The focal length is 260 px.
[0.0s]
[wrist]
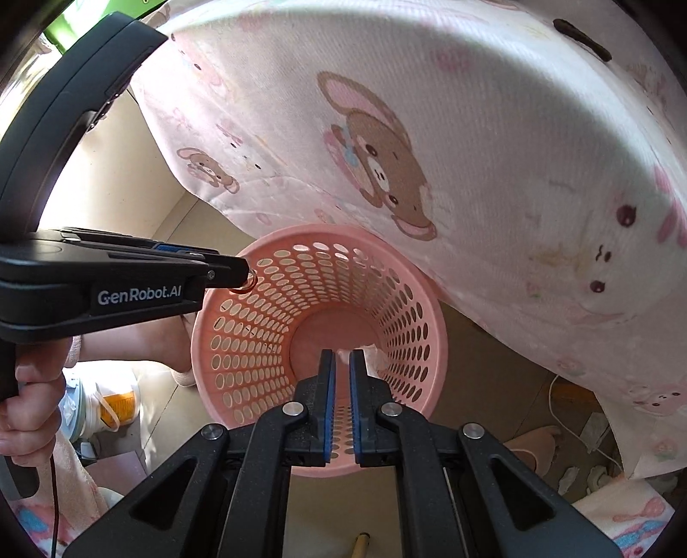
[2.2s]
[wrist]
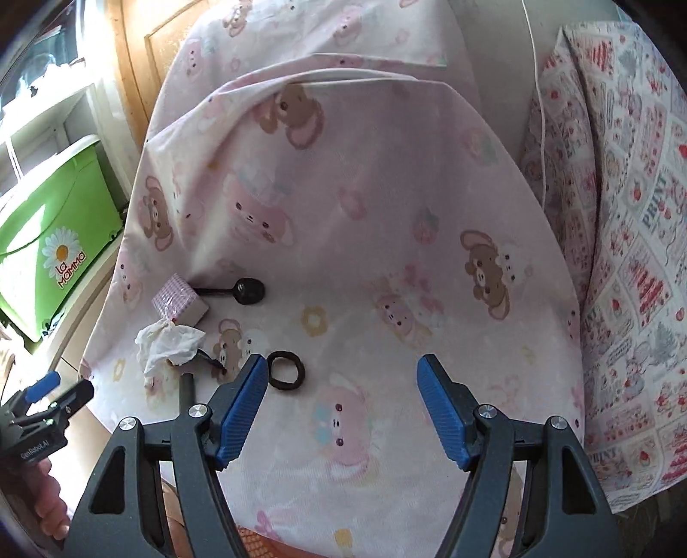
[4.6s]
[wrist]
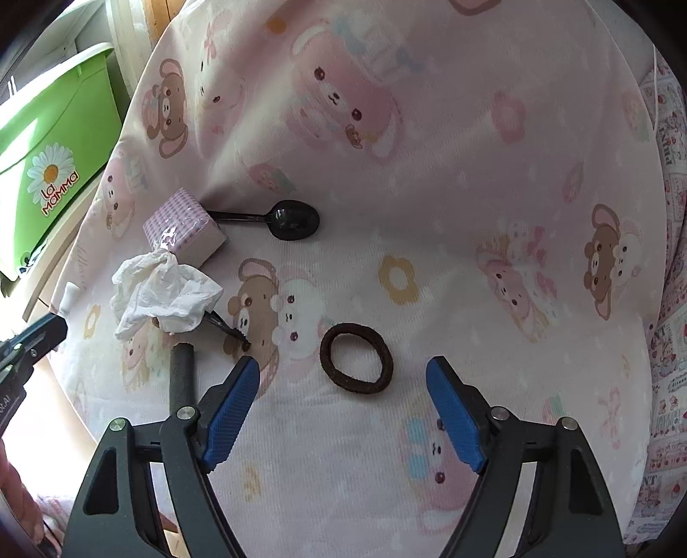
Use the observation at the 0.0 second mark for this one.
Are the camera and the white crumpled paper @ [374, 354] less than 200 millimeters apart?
no

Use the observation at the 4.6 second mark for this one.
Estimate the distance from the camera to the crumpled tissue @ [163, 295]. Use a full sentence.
The crumpled tissue @ [163, 295] lies at roughly 128 millimeters from the camera.

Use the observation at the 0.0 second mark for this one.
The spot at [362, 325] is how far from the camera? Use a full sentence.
The distance between the lens and the spot at [362, 325] is 438 millimeters.

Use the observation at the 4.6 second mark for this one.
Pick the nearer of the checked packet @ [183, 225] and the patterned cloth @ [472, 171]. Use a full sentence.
Measured from the camera, the closer of the checked packet @ [183, 225] and the patterned cloth @ [472, 171] is the patterned cloth.

